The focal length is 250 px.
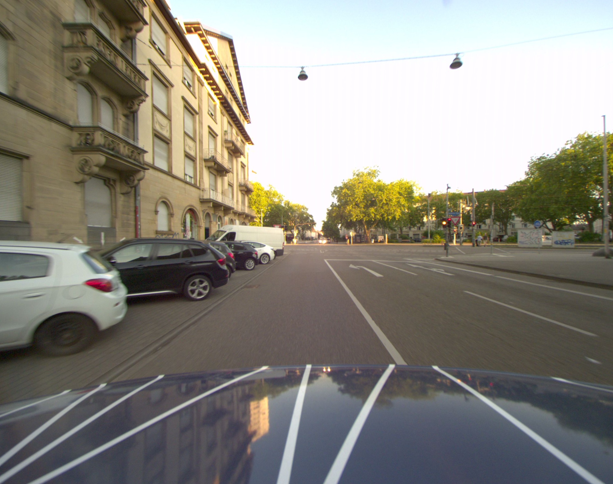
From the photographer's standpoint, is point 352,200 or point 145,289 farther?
point 352,200

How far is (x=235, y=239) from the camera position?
1639 cm

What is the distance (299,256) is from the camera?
22585 millimetres

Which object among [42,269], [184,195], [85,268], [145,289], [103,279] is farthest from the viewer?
[184,195]

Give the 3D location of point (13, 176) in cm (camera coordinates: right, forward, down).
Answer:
(-908, 775, -203)

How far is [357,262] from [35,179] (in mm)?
14906

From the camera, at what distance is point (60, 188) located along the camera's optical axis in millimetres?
8919

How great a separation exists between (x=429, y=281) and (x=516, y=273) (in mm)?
4781

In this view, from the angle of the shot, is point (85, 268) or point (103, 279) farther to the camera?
point (103, 279)

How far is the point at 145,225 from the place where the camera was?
13444 millimetres

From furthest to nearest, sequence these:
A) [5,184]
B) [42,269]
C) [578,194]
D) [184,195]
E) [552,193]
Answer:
[552,193] → [578,194] → [184,195] → [5,184] → [42,269]

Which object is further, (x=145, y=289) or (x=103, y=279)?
(x=145, y=289)

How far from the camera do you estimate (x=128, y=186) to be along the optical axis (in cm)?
1156

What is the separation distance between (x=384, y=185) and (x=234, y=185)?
42.5m

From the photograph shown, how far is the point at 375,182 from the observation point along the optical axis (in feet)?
198

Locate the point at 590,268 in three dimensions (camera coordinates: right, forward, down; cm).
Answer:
(1264, 1076, 116)

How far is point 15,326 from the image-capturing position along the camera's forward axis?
2.96 metres

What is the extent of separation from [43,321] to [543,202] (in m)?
69.3

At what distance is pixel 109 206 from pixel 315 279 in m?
9.93

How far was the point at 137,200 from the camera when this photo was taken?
12.8m

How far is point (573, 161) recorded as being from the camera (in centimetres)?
4775

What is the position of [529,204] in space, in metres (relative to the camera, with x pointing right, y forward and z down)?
(46.76, 50.90, -7.76)

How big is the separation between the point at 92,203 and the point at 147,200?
318 cm
